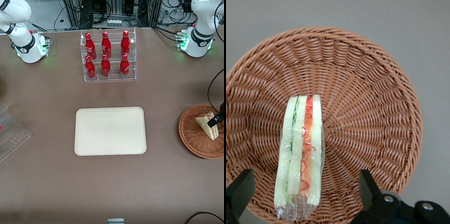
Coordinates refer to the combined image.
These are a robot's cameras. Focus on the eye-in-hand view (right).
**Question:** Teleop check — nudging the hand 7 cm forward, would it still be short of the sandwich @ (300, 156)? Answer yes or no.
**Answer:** no

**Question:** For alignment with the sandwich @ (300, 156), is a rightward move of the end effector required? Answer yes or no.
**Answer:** no

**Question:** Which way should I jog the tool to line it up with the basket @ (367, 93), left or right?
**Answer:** right

